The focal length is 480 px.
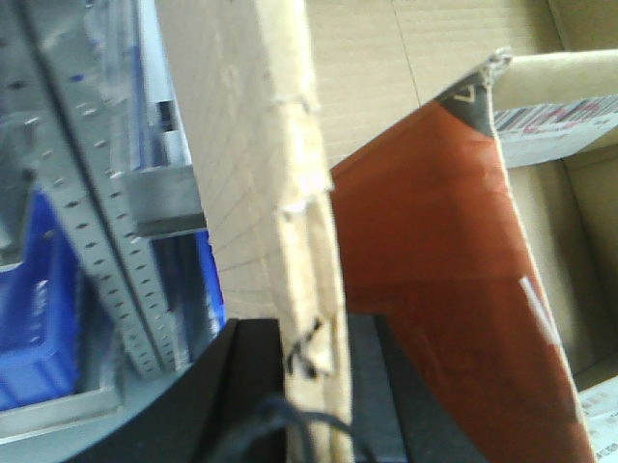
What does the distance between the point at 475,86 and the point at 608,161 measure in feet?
0.704

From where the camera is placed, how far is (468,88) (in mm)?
144

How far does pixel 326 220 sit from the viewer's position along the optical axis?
0.250 ft

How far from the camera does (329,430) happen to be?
2.80 inches

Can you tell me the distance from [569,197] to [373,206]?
0.666 feet

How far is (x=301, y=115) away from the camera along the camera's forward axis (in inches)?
2.83

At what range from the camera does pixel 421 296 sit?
17.2cm

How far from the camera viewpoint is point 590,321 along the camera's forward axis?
0.312 meters

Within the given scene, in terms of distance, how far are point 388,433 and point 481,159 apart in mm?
96

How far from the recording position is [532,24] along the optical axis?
0.347m

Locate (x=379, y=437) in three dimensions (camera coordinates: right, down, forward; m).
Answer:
(0.012, 0.033, 0.069)

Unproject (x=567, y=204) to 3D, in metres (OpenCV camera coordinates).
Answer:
(0.181, -0.003, 0.323)

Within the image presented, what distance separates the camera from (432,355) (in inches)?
6.92

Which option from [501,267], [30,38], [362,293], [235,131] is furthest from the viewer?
[30,38]

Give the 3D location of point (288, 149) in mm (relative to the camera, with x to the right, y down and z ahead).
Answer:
(-1, -9, 72)

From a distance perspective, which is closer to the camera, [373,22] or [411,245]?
[411,245]

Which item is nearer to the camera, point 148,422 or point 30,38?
point 148,422

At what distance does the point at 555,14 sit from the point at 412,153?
0.908 feet

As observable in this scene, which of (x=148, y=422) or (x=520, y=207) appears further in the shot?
(x=520, y=207)

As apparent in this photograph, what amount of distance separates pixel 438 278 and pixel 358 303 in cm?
6.0

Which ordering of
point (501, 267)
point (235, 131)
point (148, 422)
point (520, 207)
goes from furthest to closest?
point (520, 207), point (501, 267), point (235, 131), point (148, 422)

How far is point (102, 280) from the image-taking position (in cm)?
75.4
